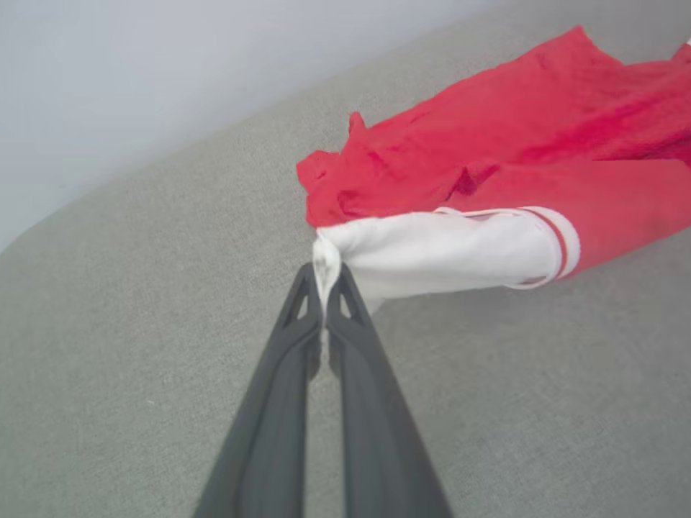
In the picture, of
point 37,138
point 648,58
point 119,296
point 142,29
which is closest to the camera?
point 119,296

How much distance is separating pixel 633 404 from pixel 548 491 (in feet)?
0.262

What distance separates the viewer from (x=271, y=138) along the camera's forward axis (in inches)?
15.15

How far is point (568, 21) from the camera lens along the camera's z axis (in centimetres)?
39.9

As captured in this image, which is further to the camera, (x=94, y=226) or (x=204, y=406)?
(x=94, y=226)

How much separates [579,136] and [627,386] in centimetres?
19.9

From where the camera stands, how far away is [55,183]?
1.815 feet

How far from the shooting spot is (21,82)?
1.388ft

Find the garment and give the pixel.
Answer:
(525, 159)

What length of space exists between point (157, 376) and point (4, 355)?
0.177 meters

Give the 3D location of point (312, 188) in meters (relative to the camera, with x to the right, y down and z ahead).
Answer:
(-0.032, -0.067, 0.327)

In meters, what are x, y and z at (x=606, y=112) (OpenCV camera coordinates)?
(0.220, -0.124, 0.291)

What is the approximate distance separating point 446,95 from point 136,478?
16.68 inches

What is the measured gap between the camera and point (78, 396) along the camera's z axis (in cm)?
27.8

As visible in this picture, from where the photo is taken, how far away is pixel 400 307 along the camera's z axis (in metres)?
0.267

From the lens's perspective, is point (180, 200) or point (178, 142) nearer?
point (180, 200)

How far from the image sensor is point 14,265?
14.61 inches

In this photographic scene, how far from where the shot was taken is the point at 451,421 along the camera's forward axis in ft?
0.771
